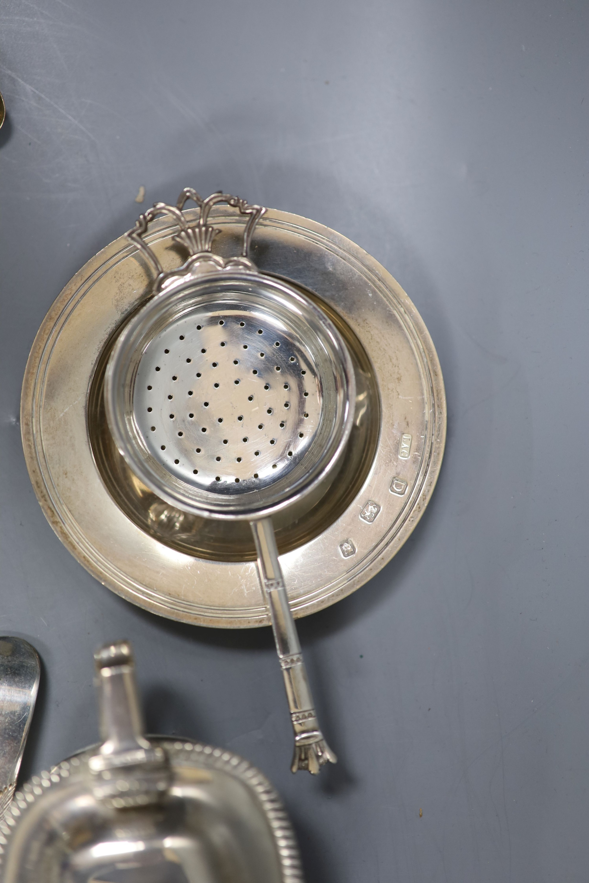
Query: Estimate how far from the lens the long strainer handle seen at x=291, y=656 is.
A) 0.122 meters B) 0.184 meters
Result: B
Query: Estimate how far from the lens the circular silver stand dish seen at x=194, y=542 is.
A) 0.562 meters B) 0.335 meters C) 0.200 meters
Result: C
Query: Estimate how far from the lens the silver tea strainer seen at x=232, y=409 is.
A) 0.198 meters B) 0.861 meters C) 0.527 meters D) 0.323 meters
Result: A
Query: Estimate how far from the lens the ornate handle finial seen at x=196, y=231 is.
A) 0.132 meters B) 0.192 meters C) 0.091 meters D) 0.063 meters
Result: B
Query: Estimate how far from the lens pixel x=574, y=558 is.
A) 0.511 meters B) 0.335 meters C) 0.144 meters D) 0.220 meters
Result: D
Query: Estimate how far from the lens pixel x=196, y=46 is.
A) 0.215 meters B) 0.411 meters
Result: A
